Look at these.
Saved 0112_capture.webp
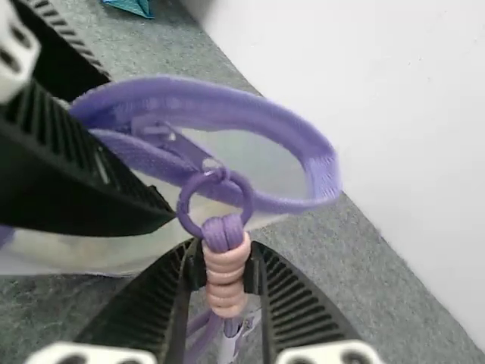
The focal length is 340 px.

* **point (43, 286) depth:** 0.253 meters
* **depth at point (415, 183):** 0.449 meters
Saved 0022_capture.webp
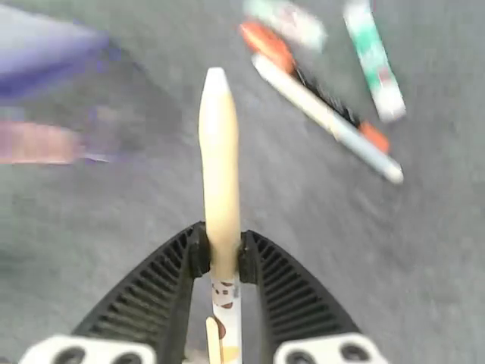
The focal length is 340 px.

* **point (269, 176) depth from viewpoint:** 0.277 meters
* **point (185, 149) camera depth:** 0.272 meters
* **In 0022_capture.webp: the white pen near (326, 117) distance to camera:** 0.274 meters
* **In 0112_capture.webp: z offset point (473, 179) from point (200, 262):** 0.285 meters
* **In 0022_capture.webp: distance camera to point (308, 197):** 0.279 meters
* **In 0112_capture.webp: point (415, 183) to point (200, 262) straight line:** 0.405 meters
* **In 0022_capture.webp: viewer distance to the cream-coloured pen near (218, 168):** 0.111 meters
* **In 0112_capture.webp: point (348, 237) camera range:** 0.443 meters
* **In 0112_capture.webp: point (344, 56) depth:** 0.455 meters
